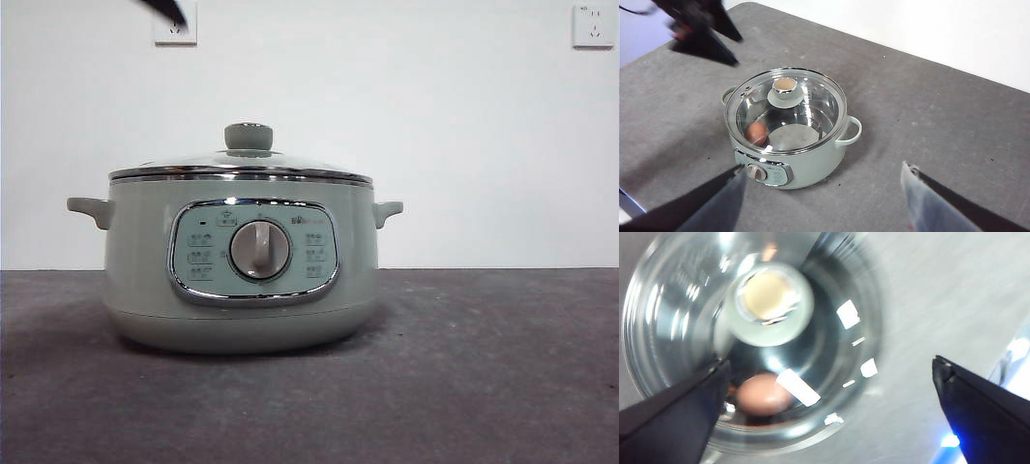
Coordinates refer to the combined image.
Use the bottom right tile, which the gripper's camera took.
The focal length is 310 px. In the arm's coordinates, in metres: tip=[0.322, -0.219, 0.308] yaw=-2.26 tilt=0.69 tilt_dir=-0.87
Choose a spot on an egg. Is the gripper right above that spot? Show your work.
Egg: pixel (763, 394)
Going straight down, the gripper lands at: (800, 394)
Offset right in the image ≈ -0.042 m
Offset up in the image ≈ -0.003 m
Image right, in the arm's axes = (cos(yaw), sin(yaw)) = (cos(-2.26), sin(-2.26)) = (-0.636, -0.772)
Image up, in the arm's axes = (-sin(yaw), cos(yaw)) = (0.772, -0.636)
Move = offset right * image right + offset up * image up = -0.042 * (-0.636, -0.772) + (-0.003) * (0.772, -0.636) = (0.024, 0.034) m
Goal = tip + move = (0.322, -0.219) + (0.024, 0.034) = (0.346, -0.185) m
Distance to move = sqrt(0.024^2 + 0.034^2) = 0.042 m
Lined up (within 0.02 m)? 0.042 >= 0.02, so no
